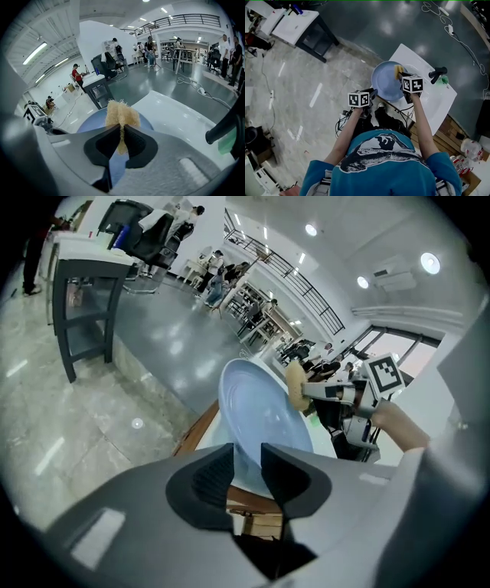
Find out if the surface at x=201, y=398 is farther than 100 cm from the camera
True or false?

False

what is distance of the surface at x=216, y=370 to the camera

109.5 cm

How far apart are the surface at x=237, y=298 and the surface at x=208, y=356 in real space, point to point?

402.1 cm

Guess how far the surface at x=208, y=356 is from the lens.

116.0 cm

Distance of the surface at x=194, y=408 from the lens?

67.5 cm

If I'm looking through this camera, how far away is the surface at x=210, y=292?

210.6 cm

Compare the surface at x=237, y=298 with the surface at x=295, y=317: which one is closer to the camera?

The surface at x=237, y=298

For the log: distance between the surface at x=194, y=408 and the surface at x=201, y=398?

11.0 cm

